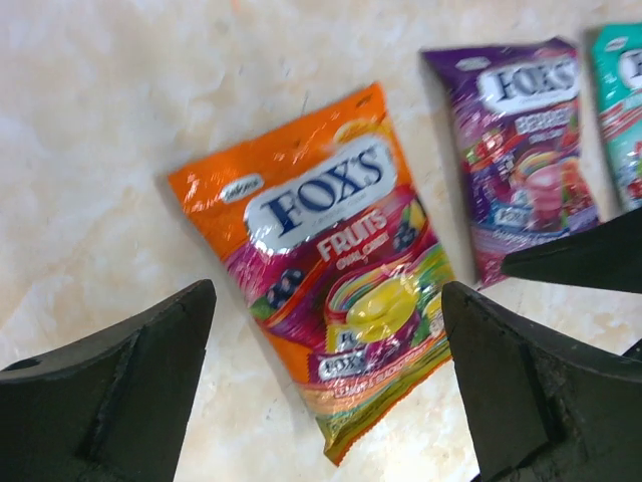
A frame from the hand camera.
Operator: How far does the arm still need to advance before the fingertips are even with the purple packet @ (527, 151)? Tell me briefly.
Robot: The purple packet @ (527, 151) is 0.136 m ahead.
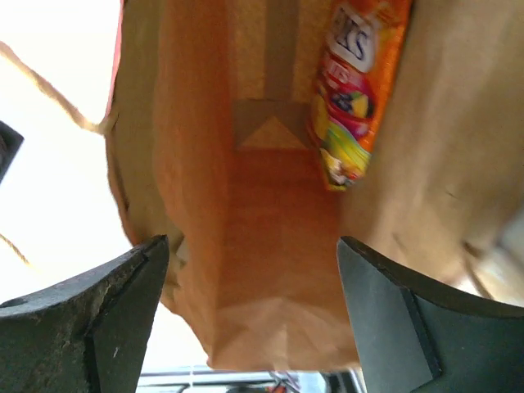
Operator: How far does the arm still need to advance before the fingertips are even with the orange candy packet @ (356, 90)? Tell me briefly.
Robot: The orange candy packet @ (356, 90) is 0.144 m ahead.
